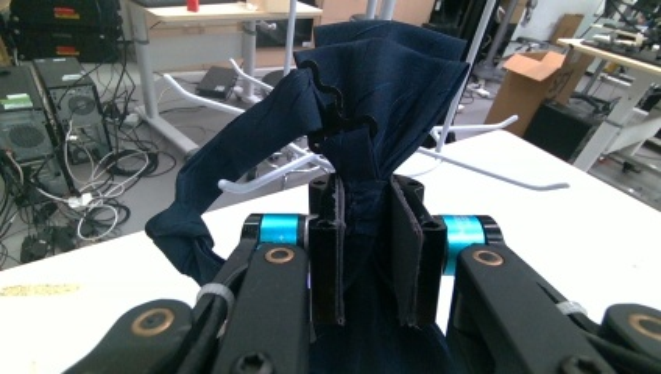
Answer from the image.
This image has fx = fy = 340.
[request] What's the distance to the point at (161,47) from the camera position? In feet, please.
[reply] roughly 5.0 feet
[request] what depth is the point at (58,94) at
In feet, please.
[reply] roughly 4.0 feet
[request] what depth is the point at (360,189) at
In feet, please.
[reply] roughly 0.3 feet
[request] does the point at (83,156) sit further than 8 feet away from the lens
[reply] no
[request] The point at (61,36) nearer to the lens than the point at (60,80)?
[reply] no
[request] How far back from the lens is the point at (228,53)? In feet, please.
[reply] roughly 5.9 feet
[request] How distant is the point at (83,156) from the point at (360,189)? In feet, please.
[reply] roughly 5.3 feet
